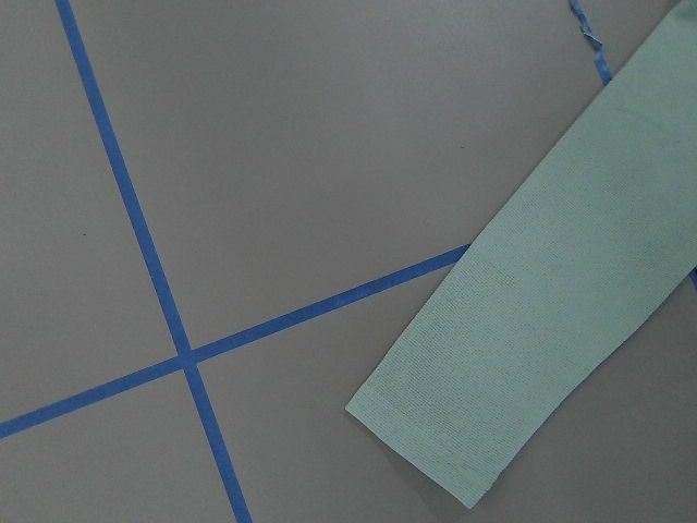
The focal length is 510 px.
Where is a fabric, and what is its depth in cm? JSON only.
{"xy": [591, 244], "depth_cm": 40.4}
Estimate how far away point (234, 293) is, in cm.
37.6
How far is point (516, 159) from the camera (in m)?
0.411
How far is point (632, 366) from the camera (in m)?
0.397
